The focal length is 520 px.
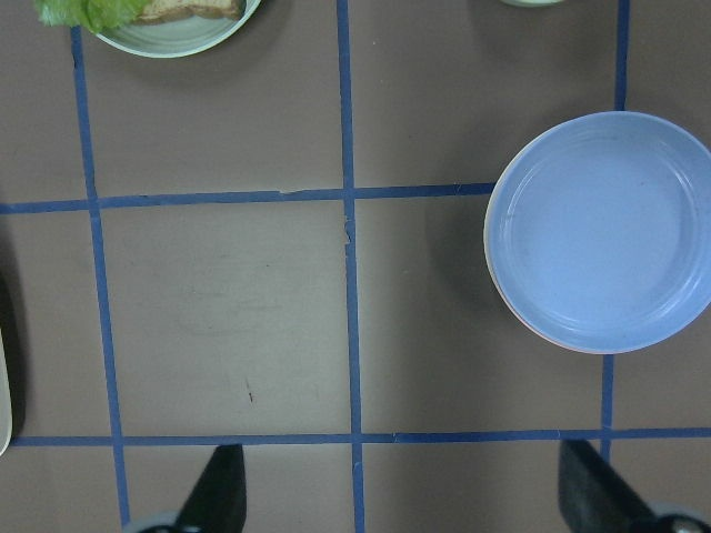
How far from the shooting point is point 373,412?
504 millimetres

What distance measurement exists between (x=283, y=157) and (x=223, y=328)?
174mm

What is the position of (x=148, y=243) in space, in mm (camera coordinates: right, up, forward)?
(-200, 24, 492)

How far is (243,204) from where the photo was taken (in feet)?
1.58

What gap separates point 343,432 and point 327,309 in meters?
0.12

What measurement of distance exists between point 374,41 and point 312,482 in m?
0.42

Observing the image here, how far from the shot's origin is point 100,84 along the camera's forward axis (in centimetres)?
47.1

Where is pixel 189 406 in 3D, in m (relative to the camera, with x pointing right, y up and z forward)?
(-0.168, -0.138, 0.513)

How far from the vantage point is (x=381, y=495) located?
51.6 cm

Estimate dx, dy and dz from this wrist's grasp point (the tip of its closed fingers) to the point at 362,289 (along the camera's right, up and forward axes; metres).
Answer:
(-0.008, 0.038, 0.328)

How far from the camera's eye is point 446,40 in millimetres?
453

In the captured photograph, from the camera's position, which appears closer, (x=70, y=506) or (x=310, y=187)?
(x=310, y=187)

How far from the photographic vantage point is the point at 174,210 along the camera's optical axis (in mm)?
486

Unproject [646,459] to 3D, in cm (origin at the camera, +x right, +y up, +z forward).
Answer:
(28.0, -18.6, 50.1)

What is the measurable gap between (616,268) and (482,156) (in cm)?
15.9

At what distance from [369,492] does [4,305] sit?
0.41m

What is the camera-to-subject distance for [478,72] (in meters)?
0.46

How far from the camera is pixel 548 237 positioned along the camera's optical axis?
46.8 centimetres

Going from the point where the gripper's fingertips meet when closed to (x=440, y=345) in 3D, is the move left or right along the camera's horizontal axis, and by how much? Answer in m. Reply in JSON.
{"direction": "right", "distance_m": 0.066}

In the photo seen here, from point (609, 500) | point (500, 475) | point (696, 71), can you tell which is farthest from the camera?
point (500, 475)

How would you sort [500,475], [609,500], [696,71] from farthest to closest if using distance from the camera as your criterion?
[500,475], [696,71], [609,500]

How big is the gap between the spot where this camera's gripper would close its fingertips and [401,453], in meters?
0.37

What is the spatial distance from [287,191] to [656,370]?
1.270ft

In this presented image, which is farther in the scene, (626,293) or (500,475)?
(500,475)

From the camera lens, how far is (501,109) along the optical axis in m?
0.46

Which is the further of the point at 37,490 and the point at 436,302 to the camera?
the point at 37,490

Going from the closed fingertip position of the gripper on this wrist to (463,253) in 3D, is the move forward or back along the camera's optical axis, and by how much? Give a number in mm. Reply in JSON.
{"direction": "forward", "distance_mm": 319}
